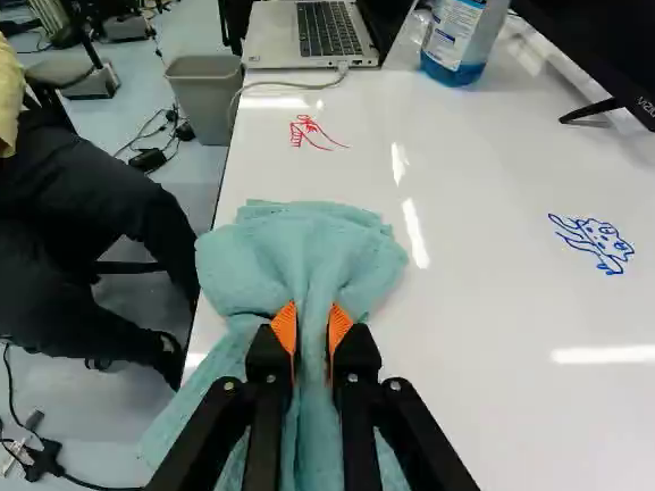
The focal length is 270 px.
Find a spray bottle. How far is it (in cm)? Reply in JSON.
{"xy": [460, 34], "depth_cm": 36.0}
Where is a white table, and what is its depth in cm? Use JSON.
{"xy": [458, 385], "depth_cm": 18.8}
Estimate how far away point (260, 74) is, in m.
0.432
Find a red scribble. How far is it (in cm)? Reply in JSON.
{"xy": [312, 126], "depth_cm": 35.6}
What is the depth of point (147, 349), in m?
0.770
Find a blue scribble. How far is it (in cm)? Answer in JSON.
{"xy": [594, 241], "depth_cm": 25.6}
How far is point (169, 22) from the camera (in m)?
2.772
